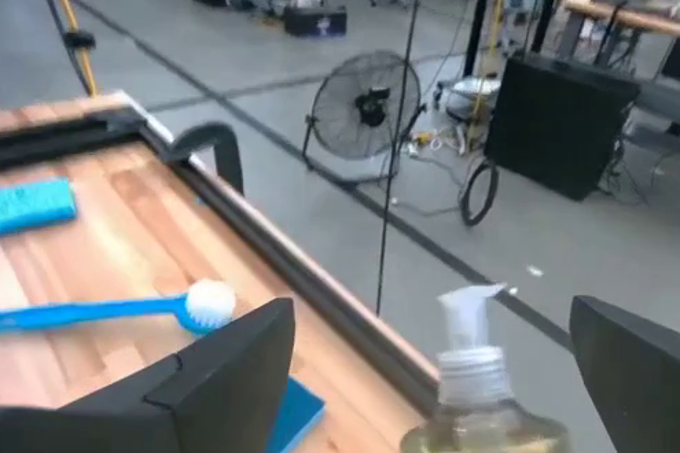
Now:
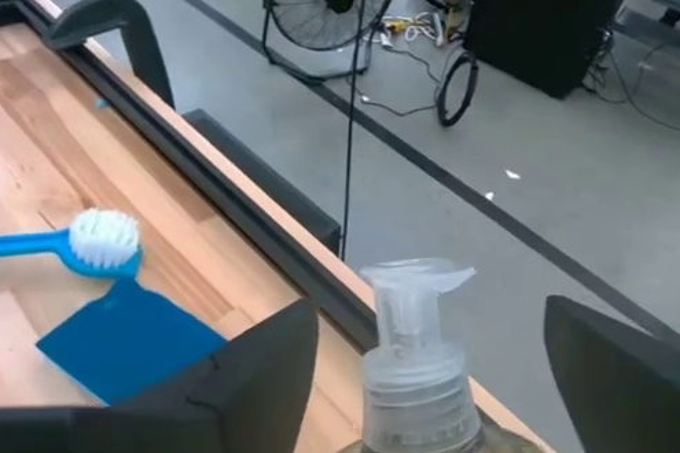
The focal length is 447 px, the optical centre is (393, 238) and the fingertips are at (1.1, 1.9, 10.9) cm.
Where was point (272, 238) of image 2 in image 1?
[336, 307]
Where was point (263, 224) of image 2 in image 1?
[328, 296]
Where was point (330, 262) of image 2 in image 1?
[386, 330]
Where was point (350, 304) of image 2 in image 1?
[404, 364]
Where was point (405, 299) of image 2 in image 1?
[463, 311]
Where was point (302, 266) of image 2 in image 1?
[362, 332]
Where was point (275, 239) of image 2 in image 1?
[339, 308]
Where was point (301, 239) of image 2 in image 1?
[360, 309]
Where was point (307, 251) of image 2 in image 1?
[365, 320]
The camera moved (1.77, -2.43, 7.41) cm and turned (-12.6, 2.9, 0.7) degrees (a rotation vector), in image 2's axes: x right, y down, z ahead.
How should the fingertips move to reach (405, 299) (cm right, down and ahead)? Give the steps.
Match in image 1: (463, 311)
Lens distortion: small
With the camera's turn undone = (463, 311) rotated by (12.6, -2.9, -0.7) degrees = (440, 211)
Disparity in y = 211 - 299 = -88 px
Pixels from centre = 211 - 238 = -27 px
Depth = (focal length * move down - pixels from centre * move ahead) / disparity = (447 * (-2.43) - (-27) * 7.41) / (-88) = (-1086.21 - (-200.07)) / (-88) = -886.14 / (-88) = 10.1 cm
Right of the camera = (x - centre x) * depth / focal length = (405 - 393) * 10.1 / 447 = 0.3 cm
Down from the camera = (y - centre y) * depth / focal length = (299 - 238) * 10.1 / 447 = 1.4 cm
From the fingertips = (right, down, depth) - fingertips = (0.3, 1.4, 10.1) - (1.1, 1.9, 10.9) = (-0.8, -0.5, -0.8) cm
Between the fingers? yes
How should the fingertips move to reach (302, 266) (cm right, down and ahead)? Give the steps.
Match in image 1: (362, 332)
Lens distortion: small
With the camera's turn undone = (362, 332) rotated by (12.6, -2.9, -0.7) degrees = (341, 233)
Disparity in x = 341 - 302 = 39 px
Pixels from centre = 341 - 393 = -52 px
Depth = (focal length * move right - pixels from centre * move ahead) / disparity = (447 * 1.77 - (-52) * 7.41) / 39 = (791.19 - (-385.32)) / 39 = 1176.51 / 39 = 30.2 cm
Right of the camera = (x - centre x) * depth / focal length = (302 - 393) * 30.2 / 447 = -6.1 cm
Down from the camera = (y - centre y) * depth / focal length = (266 - 238) * 30.2 / 447 = 1.9 cm
From the fingertips = (right, down, depth) - fingertips = (-6.1, 1.9, 30.2) - (1.1, 1.9, 10.9) = (-7.2, 0.0, 19.3) cm
Between the fingers? no
